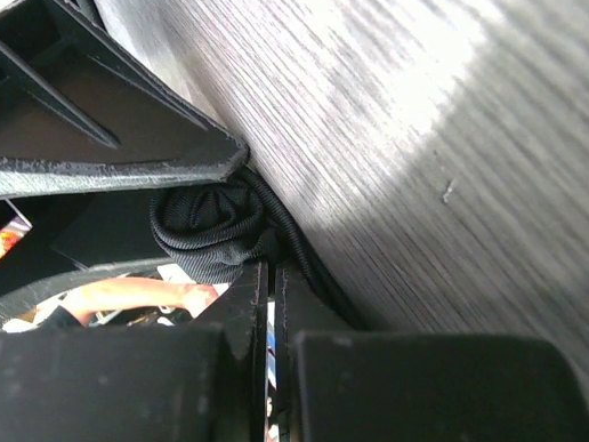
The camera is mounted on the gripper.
From where the camera sits, does the surface at 18,374 lie nearer than the surface at 151,55? Reply YES or NO.

YES.

Do you think the surface at 327,247 or the surface at 29,274 is closer to the camera?

The surface at 327,247.

Camera distance of the surface at 371,162?

~2.9 inches.

